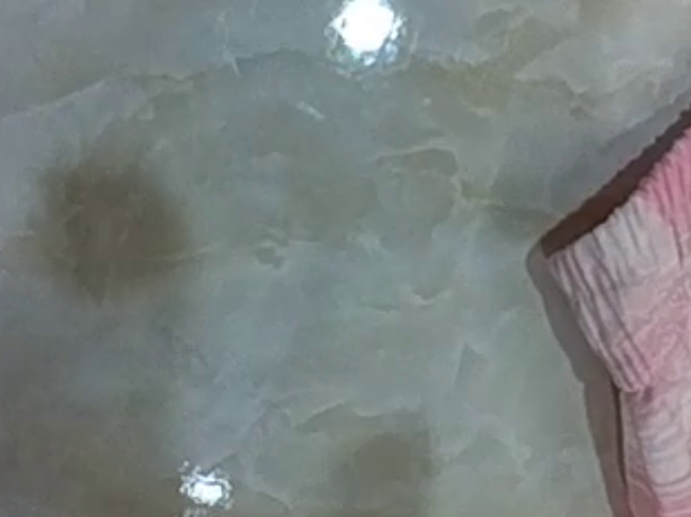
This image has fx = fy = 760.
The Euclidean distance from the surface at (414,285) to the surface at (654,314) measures 6.0 cm.
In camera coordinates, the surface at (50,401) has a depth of 18.3 cm.
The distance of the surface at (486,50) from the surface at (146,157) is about 8.8 cm.
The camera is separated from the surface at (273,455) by 19.3 cm.
